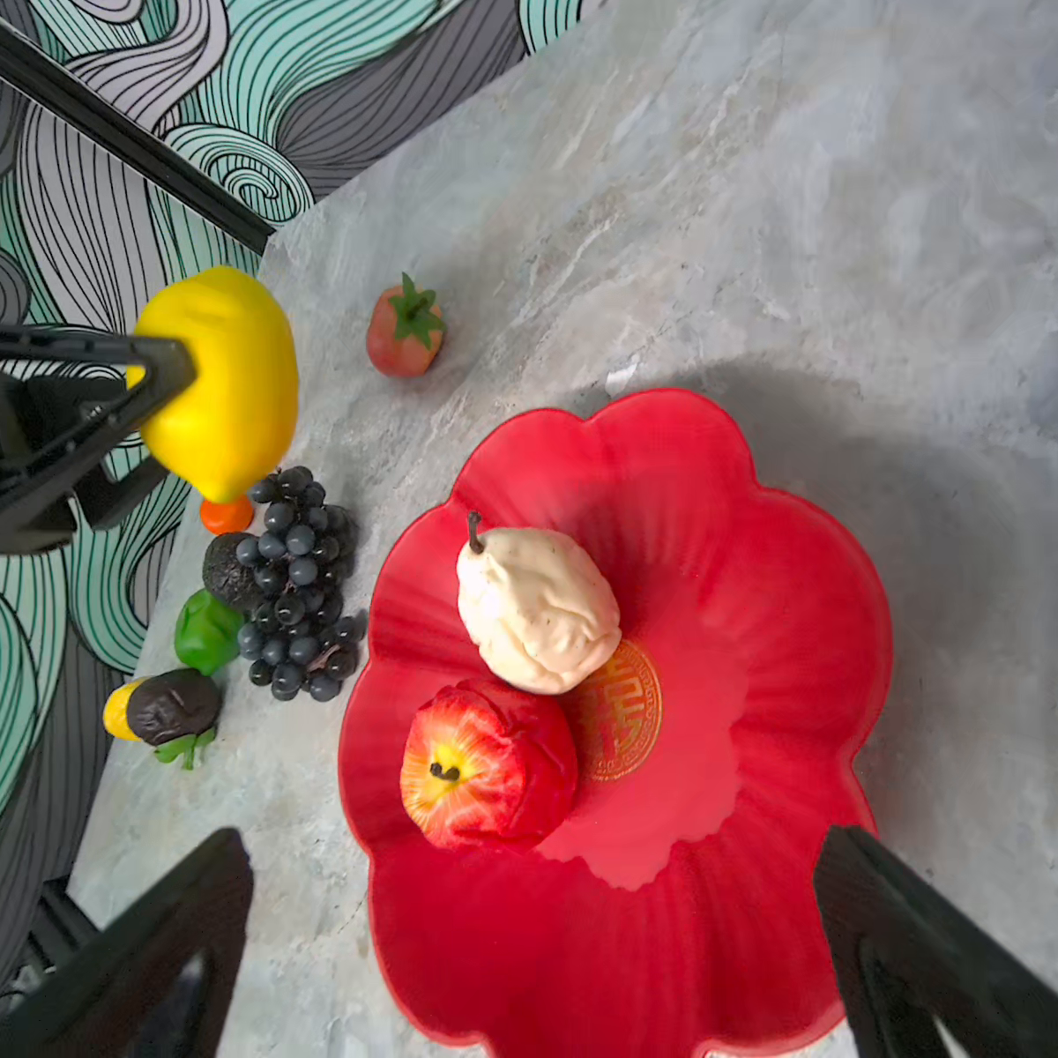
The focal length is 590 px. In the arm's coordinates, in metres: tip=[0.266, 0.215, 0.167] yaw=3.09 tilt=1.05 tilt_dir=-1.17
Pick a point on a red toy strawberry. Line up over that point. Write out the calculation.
Red toy strawberry: at (405, 329)
Going straight down, the gripper lands at: (784, 842)
Error right in the picture: about -0.203 m
Error up in the picture: about 0.298 m
Picture right, in the arm's axes = (cos(yaw), sin(yaw)) = (cos(3.09), sin(3.09)) = (-0.999, 0.052)
Picture up, in the arm's axes = (-sin(yaw), cos(yaw)) = (-0.052, -0.999)
Move = error right * picture right + error up * picture up = -0.203 * (-0.999, 0.052) + 0.298 * (-0.052, -0.999) = (0.187, -0.308) m
New position = tip + move = (0.266, 0.215) + (0.187, -0.308) = (0.453, -0.093) m
Distance to move = sqrt(0.187^2 + (-0.308)^2) = 0.360 m
Lined up already (within 0.02 m)? 0.360 >= 0.02, so no
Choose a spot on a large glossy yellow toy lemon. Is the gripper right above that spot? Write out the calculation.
Large glossy yellow toy lemon: at (229, 376)
Going straight down, the gripper lands at: (784, 842)
Error right in the picture: about -0.137 m
Error up in the picture: about 0.148 m
Picture right, in the arm's axes = (cos(yaw), sin(yaw)) = (cos(3.09), sin(3.09)) = (-0.999, 0.052)
Picture up, in the arm's axes = (-sin(yaw), cos(yaw)) = (-0.052, -0.999)
Move = error right * picture right + error up * picture up = -0.137 * (-0.999, 0.052) + 0.148 * (-0.052, -0.999) = (0.129, -0.155) m
New position = tip + move = (0.266, 0.215) + (0.129, -0.155) = (0.395, 0.060) m
Distance to move = sqrt(0.129^2 + (-0.155)^2) = 0.202 m
Lined up (within 0.02 m)? 0.202 >= 0.02, so no
